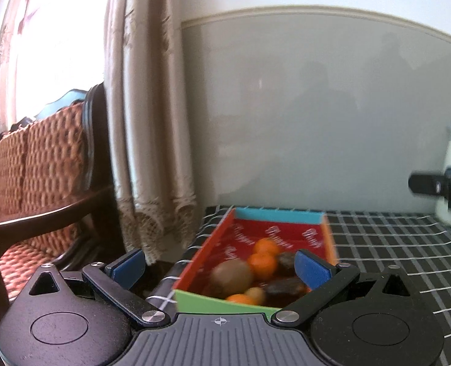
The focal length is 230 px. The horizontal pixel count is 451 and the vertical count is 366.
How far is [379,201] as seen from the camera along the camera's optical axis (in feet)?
1.696

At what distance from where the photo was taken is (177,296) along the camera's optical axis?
20.4cm

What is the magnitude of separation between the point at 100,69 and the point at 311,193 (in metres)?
0.885

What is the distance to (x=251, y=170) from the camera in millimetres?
609

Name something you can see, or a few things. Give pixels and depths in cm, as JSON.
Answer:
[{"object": "brown kiwi", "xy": [231, 275], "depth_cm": 25.3}]

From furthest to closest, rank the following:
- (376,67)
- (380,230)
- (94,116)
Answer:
1. (94,116)
2. (376,67)
3. (380,230)

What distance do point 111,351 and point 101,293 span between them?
0.035 meters

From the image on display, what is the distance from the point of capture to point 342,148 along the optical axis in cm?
52.4

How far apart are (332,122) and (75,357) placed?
60.6 cm

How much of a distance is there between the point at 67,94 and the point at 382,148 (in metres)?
1.039

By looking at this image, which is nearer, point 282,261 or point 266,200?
point 282,261

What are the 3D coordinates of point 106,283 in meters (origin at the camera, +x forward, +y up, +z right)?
(0.075, -0.039, -0.047)

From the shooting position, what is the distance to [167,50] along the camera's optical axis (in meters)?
0.507

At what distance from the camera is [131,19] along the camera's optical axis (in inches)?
16.83

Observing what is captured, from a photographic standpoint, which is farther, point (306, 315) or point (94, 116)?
point (94, 116)

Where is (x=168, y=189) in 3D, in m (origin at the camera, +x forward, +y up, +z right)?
(0.617, -0.016, -0.156)

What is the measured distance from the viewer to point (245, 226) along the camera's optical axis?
0.423 meters

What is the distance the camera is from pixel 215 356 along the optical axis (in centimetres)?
4.3
